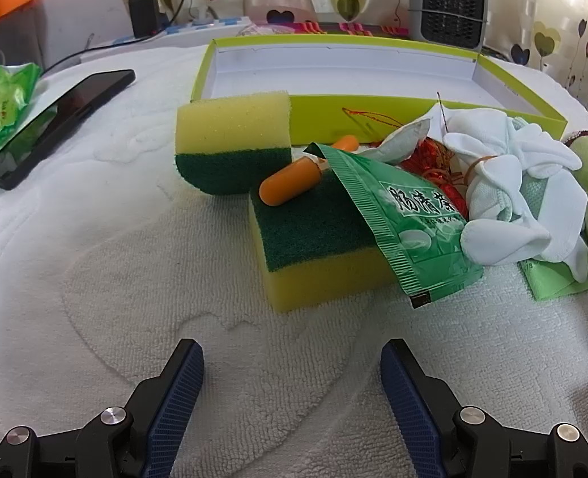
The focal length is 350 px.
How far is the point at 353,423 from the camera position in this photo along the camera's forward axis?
4.07 inches

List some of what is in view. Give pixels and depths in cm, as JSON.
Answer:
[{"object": "tray", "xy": [515, 87], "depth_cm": 25.7}, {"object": "orange capsule", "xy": [290, 182], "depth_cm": 12.9}]

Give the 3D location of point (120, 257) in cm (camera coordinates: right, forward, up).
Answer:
(-8.2, 15.1, -0.8)

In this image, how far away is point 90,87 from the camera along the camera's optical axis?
0.27m

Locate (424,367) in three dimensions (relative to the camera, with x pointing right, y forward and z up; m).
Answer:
(0.049, 0.117, -0.047)

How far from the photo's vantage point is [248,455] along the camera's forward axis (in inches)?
3.77

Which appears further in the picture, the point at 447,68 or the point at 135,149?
the point at 447,68

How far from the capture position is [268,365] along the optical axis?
0.12 m

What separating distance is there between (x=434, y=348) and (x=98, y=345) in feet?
0.44

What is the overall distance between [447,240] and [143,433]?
0.381 feet

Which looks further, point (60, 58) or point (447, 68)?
point (60, 58)

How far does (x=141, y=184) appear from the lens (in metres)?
0.19

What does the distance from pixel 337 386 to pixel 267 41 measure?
29.2 cm

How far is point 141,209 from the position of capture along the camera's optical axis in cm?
17.4

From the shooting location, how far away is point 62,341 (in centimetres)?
12.0

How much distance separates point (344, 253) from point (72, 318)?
118mm

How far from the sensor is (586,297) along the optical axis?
0.14 m

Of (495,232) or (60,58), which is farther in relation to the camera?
(60,58)
